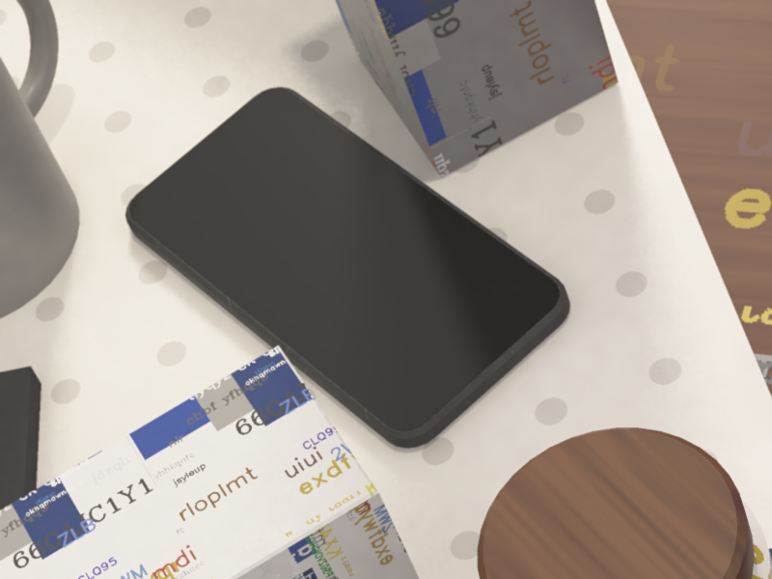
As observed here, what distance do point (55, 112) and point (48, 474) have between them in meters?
0.158

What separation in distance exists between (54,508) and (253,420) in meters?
0.061

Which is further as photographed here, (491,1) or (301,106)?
(301,106)

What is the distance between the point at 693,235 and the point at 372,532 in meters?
0.171

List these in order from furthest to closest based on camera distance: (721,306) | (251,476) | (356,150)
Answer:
(356,150)
(721,306)
(251,476)

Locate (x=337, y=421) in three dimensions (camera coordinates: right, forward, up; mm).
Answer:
(-15, 857, -41)

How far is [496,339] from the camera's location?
85.0 cm

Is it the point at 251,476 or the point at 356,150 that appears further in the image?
the point at 356,150

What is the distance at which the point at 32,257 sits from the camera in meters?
0.912

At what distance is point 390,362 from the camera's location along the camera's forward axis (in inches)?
33.67

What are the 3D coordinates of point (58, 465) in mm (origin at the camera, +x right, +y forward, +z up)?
(-104, 875, -56)

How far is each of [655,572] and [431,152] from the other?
0.920ft

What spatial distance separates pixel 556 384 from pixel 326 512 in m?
0.124

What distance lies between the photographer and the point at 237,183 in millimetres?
919

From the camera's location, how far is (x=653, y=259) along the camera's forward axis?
0.864 meters

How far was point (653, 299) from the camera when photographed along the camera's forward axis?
2.803 ft

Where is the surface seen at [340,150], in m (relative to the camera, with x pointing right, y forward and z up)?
(-0.015, 0.916, 0.046)

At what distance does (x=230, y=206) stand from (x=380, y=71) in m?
0.067

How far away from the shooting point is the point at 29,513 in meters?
0.772

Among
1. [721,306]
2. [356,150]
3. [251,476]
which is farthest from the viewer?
[356,150]

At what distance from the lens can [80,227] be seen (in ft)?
3.074

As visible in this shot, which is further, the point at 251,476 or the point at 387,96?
the point at 387,96

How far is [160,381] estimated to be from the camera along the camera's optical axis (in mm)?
886
